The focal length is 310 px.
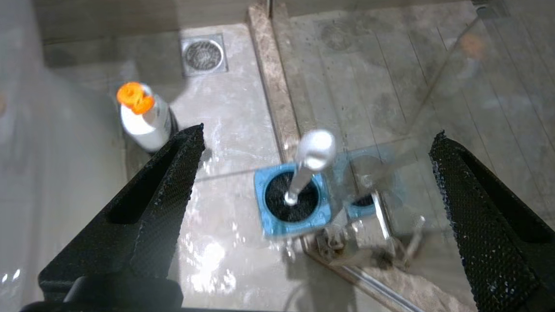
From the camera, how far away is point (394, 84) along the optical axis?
0.708 m

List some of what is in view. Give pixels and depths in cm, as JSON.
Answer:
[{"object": "toilet brush", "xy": [311, 162], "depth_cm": 19.8}, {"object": "cleaner bottle", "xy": [146, 118], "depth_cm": 40.2}]

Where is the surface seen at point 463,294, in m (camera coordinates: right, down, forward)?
(0.340, 0.255, 0.552)

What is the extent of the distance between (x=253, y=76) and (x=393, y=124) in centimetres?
33.2

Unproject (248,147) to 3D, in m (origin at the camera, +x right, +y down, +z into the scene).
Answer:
(-0.059, -0.018, 0.655)

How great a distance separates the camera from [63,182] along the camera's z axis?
402mm

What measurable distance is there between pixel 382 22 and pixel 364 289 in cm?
62.0

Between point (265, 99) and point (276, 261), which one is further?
point (265, 99)

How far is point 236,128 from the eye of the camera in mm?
665

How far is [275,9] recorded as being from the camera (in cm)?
68.0

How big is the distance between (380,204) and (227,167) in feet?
1.320

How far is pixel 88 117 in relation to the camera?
1.692 feet

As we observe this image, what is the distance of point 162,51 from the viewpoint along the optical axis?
2.330 ft

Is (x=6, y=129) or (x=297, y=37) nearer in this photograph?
(x=6, y=129)

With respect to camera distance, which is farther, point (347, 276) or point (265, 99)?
point (265, 99)

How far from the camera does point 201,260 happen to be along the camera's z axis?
0.581 meters

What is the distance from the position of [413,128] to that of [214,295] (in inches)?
20.89

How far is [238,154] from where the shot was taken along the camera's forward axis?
64.8 cm
